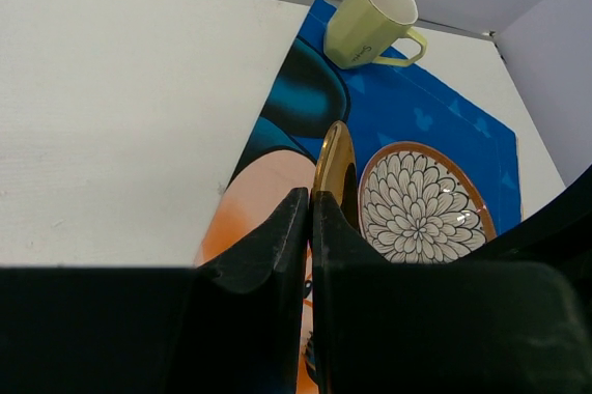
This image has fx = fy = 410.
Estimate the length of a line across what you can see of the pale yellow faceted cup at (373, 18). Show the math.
Physical span ≈ 10.6 cm
Edge pixels: (329, 21), (417, 16)
Span in the image = √((417 - 329)² + (21 - 16)²) = 88 px
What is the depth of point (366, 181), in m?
0.438
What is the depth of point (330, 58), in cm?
52.5
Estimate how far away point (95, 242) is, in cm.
30.5
